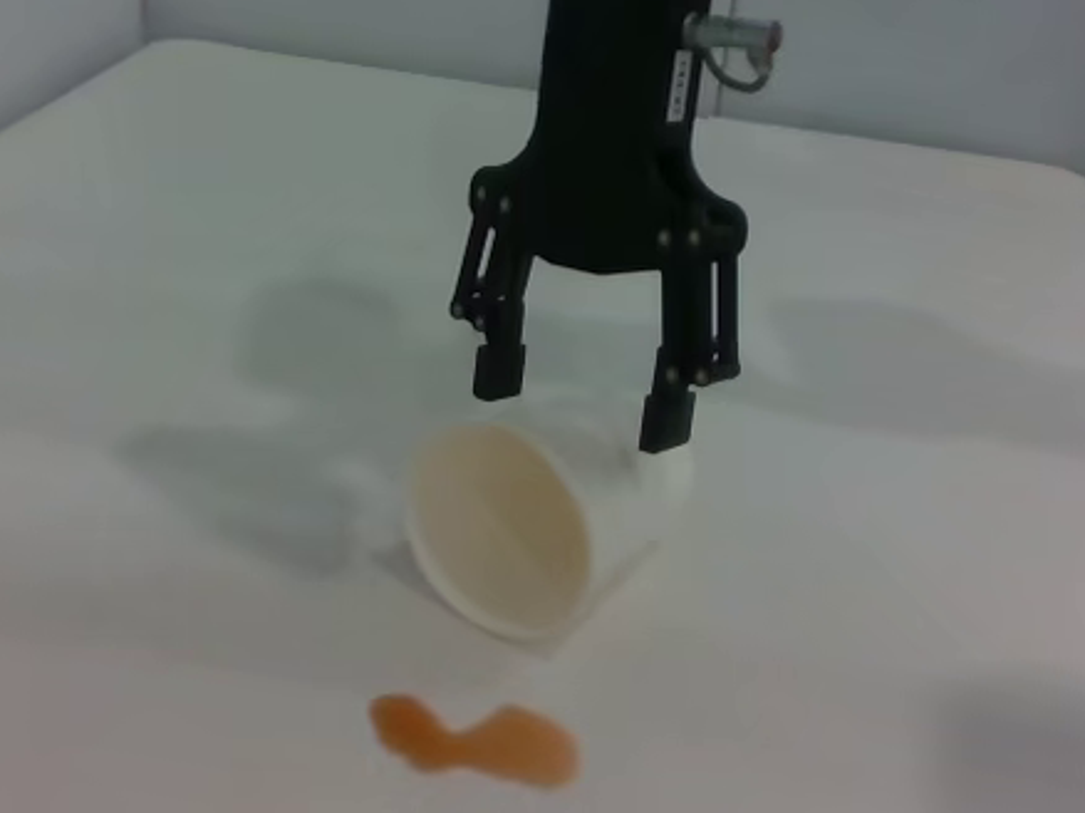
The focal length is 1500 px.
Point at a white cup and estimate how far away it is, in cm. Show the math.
Location: (536, 501)
Edge pixels: (466, 424), (620, 578)
Span in the image = sqrt((620 - 466)^2 + (578 - 424)^2) = 218 px
Physical span ≈ 7.1 cm
Distance = focal length * physical span / span in the image = 1500 * 7.1 / 218 = 48.9 cm
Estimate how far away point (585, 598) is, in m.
0.476
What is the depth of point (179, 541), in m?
0.508
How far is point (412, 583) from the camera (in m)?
0.495
